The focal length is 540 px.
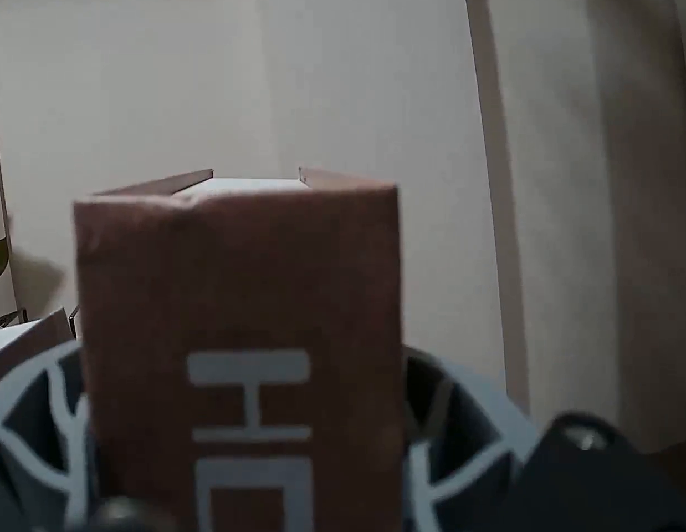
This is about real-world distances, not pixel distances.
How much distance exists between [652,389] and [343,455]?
6.541 feet

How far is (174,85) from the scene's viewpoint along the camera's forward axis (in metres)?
1.37

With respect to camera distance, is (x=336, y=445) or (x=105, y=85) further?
(x=105, y=85)

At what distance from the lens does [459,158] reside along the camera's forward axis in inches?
53.29

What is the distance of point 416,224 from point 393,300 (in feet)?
4.26

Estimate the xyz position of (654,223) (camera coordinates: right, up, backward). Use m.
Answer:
(0.954, 0.114, -1.682)

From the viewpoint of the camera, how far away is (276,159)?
4.740ft

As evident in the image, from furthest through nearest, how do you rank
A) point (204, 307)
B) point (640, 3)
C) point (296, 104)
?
point (640, 3) → point (296, 104) → point (204, 307)

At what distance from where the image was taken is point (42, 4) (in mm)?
1271

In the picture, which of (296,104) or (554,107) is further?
(554,107)

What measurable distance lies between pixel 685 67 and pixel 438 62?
2.937 feet

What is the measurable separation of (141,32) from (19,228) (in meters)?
0.65

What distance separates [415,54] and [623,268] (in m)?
0.93

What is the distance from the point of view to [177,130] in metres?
1.40

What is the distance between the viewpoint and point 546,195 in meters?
1.61

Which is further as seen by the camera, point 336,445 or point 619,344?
point 619,344

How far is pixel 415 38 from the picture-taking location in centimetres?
128.4

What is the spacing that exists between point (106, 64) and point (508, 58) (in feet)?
3.74

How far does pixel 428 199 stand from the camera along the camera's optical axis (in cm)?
135.8

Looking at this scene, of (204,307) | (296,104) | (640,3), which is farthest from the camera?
(640,3)

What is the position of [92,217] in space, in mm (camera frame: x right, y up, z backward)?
(-35, 6, -71)

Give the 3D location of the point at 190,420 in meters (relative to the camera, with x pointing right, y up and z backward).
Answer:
(-0.022, -0.023, -0.080)

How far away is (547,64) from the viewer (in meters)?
1.54
